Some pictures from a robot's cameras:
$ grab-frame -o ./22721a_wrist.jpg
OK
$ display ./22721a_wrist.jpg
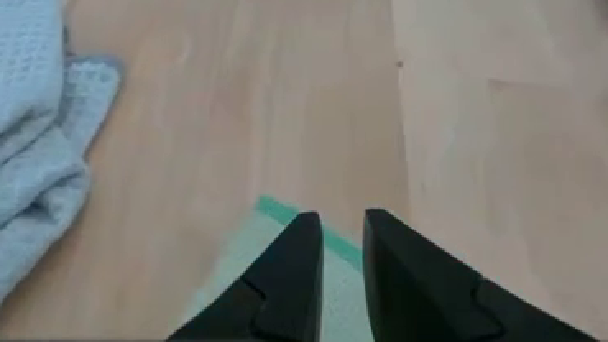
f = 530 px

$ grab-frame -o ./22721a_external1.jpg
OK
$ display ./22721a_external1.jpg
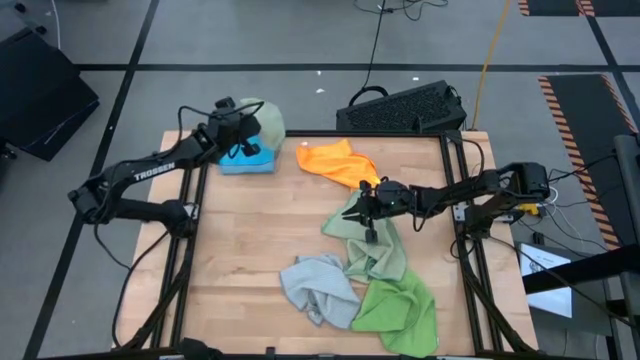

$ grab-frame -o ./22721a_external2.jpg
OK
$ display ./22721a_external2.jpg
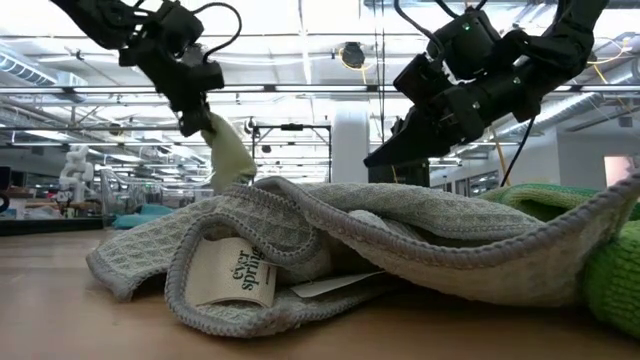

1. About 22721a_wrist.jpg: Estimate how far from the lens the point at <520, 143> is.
Roughly 25.4 centimeters.
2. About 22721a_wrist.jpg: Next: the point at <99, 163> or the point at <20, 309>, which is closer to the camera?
The point at <20, 309>.
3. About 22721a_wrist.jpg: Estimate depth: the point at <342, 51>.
Roughly 28.9 centimeters.
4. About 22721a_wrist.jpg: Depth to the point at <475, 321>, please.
Roughly 6.4 centimeters.
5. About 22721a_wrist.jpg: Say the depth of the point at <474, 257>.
Roughly 21.3 centimeters.
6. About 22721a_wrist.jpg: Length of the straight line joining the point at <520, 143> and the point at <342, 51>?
Roughly 10.3 centimeters.
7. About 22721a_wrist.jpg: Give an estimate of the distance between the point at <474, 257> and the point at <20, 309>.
Roughly 16.9 centimeters.
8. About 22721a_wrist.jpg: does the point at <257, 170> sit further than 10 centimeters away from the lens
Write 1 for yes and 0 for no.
1
